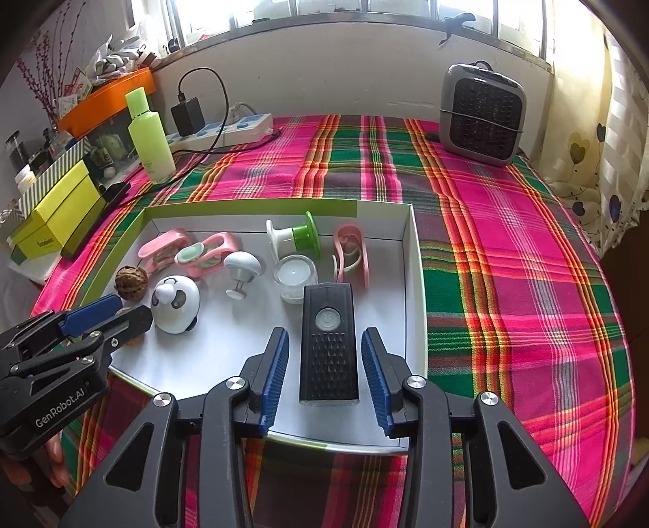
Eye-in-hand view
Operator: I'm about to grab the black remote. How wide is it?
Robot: Around 2.7 centimeters
